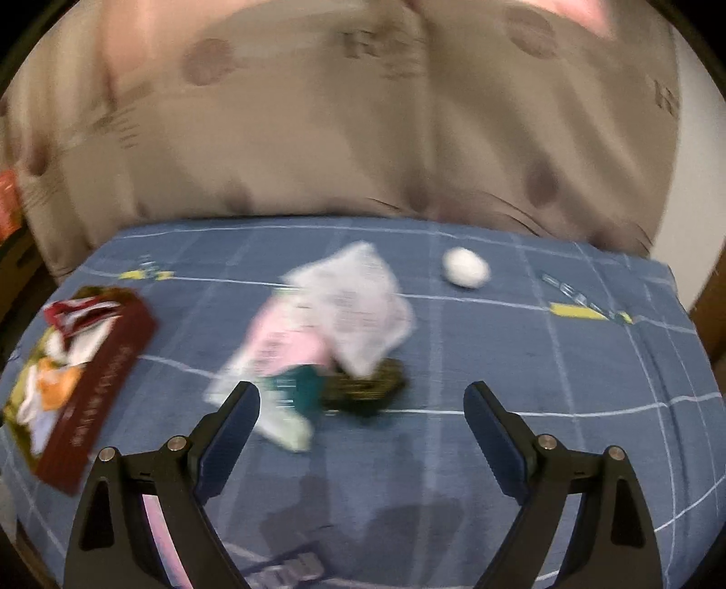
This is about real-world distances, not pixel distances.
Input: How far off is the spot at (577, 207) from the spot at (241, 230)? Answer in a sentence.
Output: The real-world distance between the spot at (241, 230) and the spot at (577, 207) is approximately 52.3 cm.
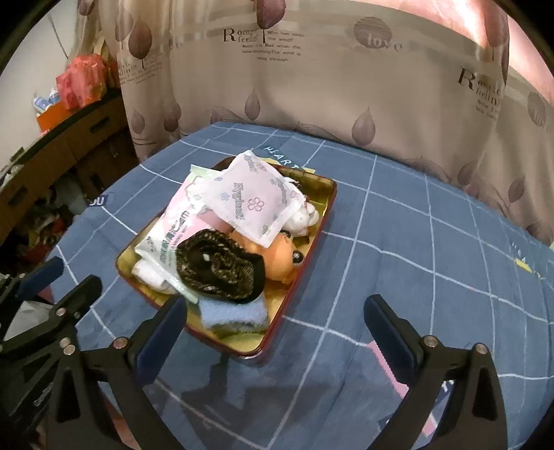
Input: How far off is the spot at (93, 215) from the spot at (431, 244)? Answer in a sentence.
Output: The real-world distance between the spot at (431, 244) and the spot at (93, 215) is approximately 57.8 cm.
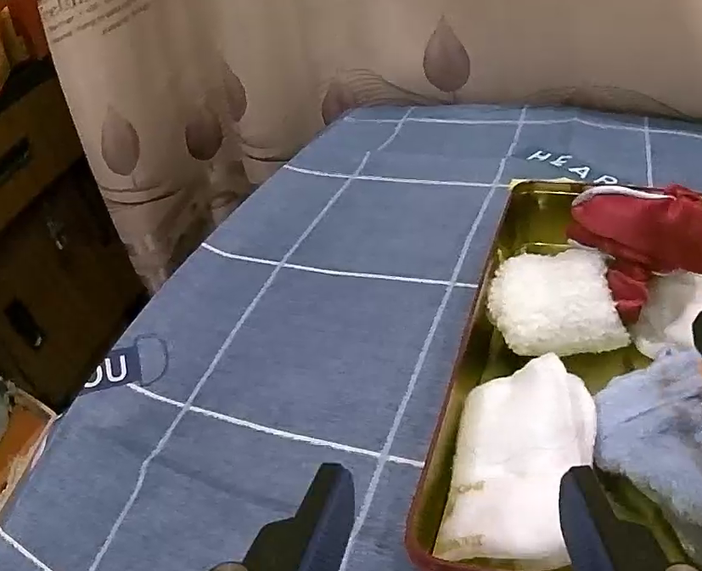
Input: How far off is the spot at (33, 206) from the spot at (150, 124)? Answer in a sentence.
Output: The real-world distance between the spot at (150, 124) and the spot at (33, 206) is approximately 24.5 cm.
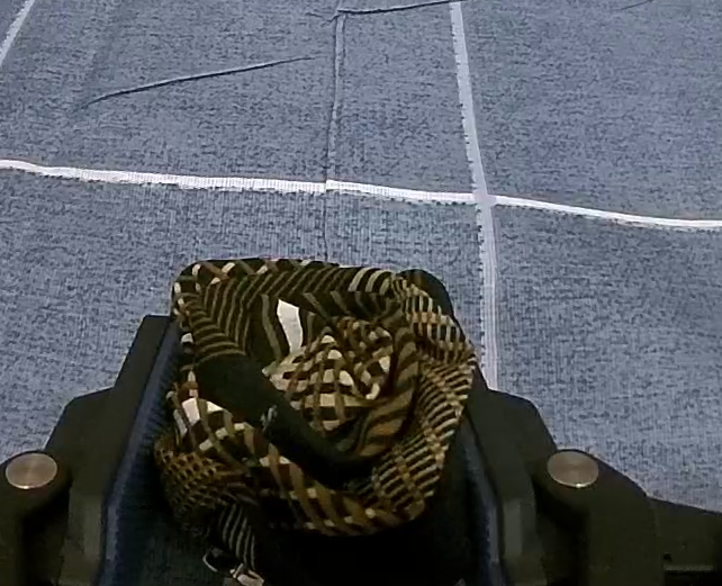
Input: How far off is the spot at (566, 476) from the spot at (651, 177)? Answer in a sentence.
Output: The real-world distance between the spot at (651, 177) and the spot at (566, 476) is approximately 9.8 cm.
